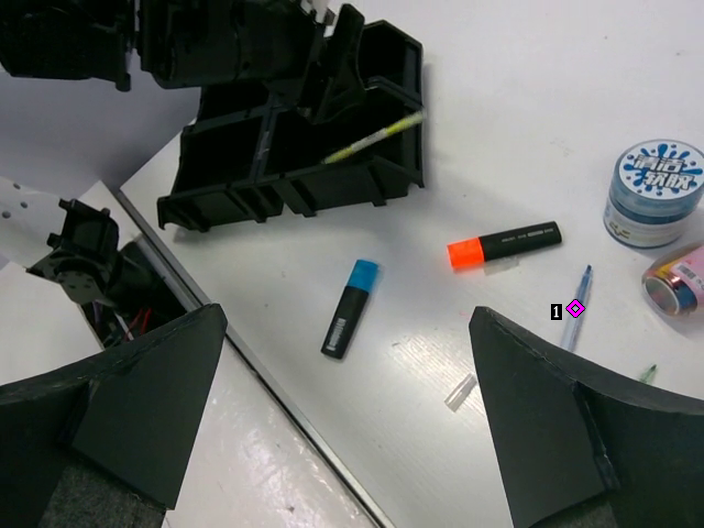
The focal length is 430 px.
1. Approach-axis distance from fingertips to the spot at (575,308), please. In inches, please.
4.9 inches
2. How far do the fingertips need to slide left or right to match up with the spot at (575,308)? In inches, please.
right by 7.4 inches
